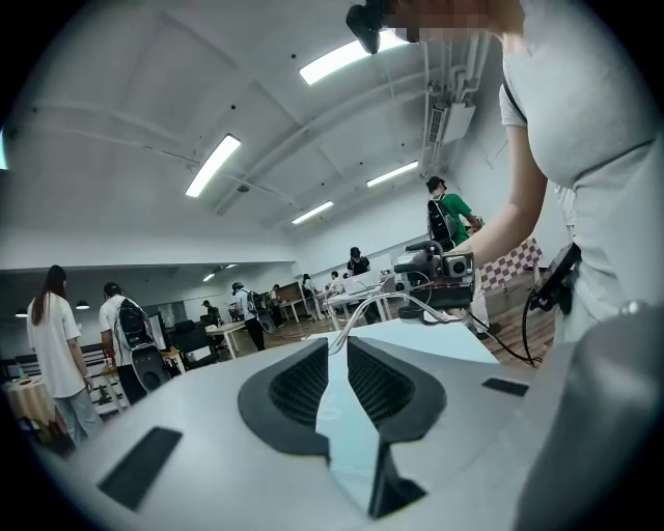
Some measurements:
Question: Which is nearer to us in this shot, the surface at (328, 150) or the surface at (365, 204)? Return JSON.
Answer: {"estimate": "surface at (328, 150)"}

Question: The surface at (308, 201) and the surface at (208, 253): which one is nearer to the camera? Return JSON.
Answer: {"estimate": "surface at (208, 253)"}

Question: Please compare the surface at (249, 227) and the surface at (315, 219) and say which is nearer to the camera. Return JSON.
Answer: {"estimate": "surface at (249, 227)"}

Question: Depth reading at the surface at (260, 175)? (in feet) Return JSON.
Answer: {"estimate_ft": 8.7}

